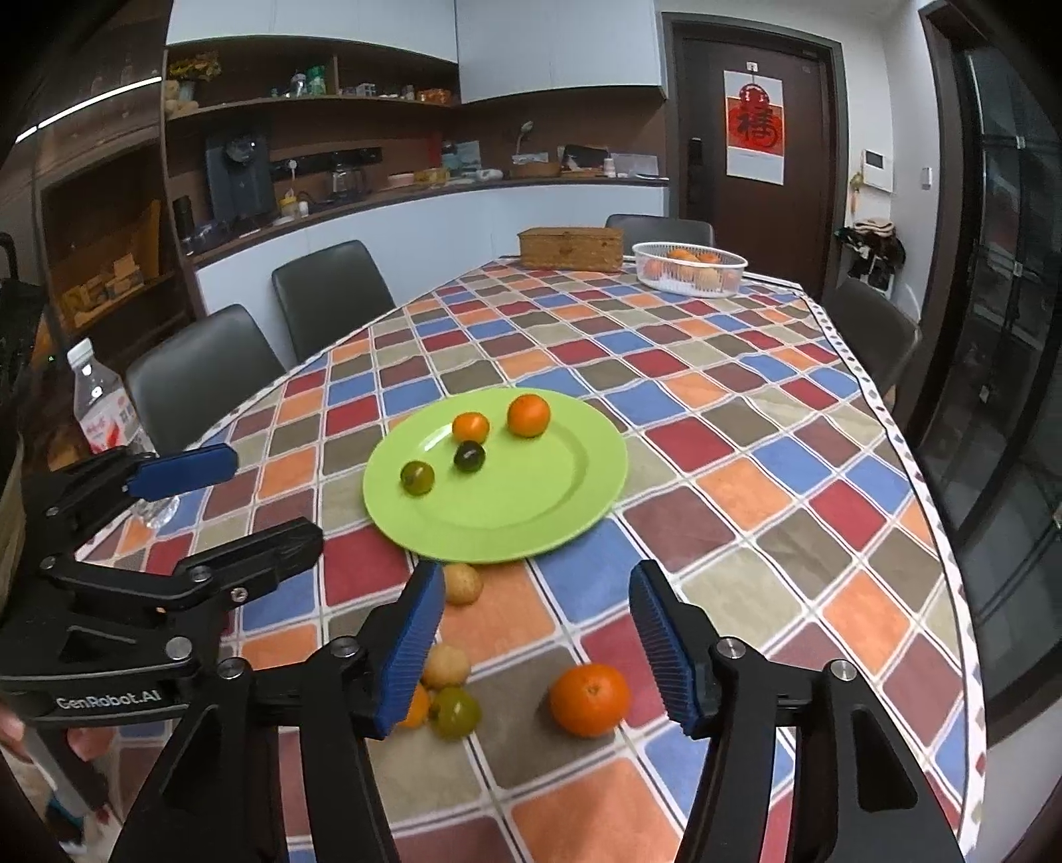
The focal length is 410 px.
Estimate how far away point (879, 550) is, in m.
0.244
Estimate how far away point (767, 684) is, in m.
0.063
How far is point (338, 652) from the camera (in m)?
0.073
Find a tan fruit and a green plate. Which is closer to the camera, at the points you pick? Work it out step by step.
Tan fruit: pixel (462, 579), depth ≈ 24.1 cm
Green plate: pixel (536, 492), depth ≈ 32.2 cm
Comparison: 24.1 < 32.2
Closer: tan fruit
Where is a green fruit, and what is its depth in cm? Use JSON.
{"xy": [455, 714], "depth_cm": 17.1}
